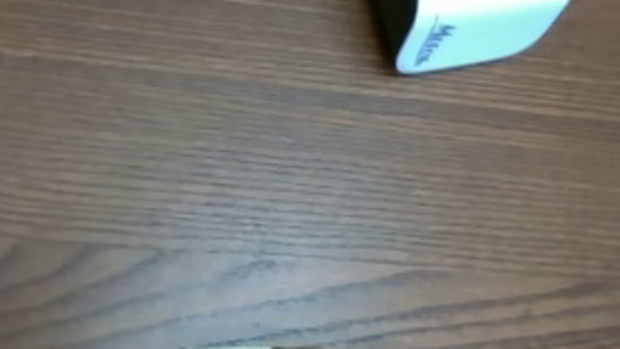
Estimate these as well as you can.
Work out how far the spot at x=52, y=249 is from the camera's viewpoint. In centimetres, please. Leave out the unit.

32.5

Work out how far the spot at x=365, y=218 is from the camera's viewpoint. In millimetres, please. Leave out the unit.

372

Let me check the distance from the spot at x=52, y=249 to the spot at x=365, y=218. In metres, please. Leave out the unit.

0.153

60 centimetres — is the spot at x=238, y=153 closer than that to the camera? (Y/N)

Y

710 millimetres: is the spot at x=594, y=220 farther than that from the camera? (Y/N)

N

